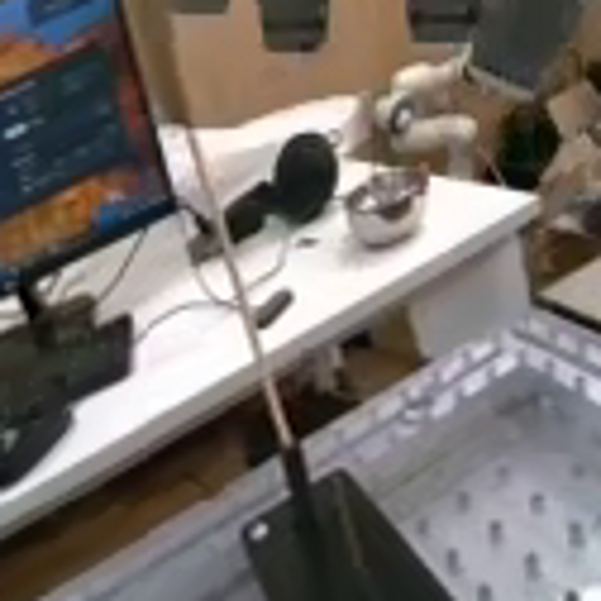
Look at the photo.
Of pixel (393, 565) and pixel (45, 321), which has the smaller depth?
pixel (393, 565)

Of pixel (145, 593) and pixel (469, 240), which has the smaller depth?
pixel (145, 593)

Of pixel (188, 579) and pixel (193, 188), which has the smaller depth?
pixel (188, 579)

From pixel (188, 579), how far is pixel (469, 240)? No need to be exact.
21 inches

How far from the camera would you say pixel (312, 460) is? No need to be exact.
17 inches

